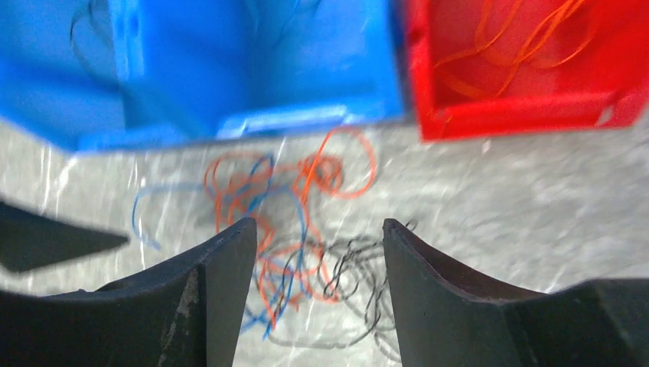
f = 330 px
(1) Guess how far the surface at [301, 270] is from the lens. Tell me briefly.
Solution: The camera is separated from the surface at [301, 270] by 29.6 cm.
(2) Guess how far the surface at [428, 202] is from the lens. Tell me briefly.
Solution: The camera is separated from the surface at [428, 202] by 25.7 cm.
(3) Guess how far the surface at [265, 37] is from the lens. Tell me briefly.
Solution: The camera is separated from the surface at [265, 37] by 28.6 cm.
